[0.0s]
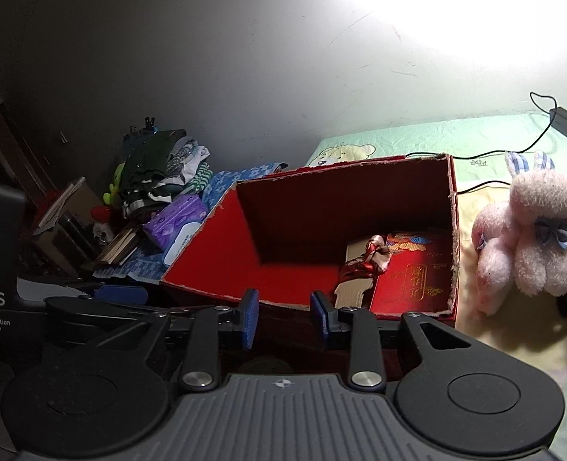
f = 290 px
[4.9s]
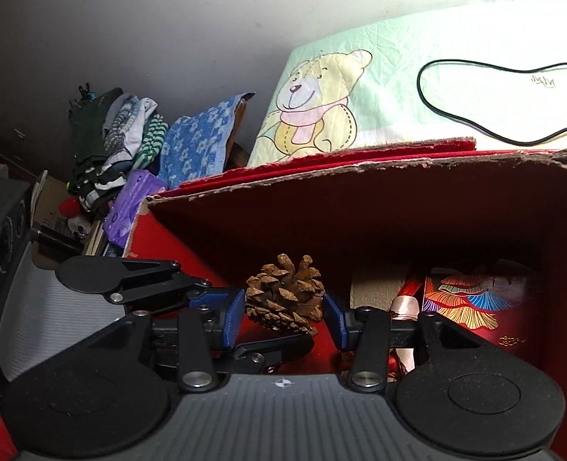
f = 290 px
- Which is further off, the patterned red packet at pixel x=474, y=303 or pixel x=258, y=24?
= pixel x=258, y=24
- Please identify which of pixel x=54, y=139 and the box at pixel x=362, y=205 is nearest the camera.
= box at pixel x=362, y=205
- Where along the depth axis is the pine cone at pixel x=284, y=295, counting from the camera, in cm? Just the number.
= 14.1
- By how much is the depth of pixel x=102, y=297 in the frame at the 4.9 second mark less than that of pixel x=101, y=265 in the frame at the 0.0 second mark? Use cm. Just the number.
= 65.0
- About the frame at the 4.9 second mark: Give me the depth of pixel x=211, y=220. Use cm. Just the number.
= 22.0
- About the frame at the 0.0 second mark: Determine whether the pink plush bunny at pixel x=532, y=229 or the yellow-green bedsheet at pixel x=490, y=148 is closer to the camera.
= pink plush bunny
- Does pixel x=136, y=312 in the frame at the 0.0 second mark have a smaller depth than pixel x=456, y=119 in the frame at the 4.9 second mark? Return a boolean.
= true
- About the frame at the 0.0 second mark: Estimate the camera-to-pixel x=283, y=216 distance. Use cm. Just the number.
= 41.9
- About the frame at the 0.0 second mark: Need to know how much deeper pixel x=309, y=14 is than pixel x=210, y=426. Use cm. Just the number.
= 48.4
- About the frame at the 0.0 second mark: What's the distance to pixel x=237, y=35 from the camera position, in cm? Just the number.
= 62.2
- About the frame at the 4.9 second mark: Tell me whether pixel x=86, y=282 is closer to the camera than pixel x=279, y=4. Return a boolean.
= true
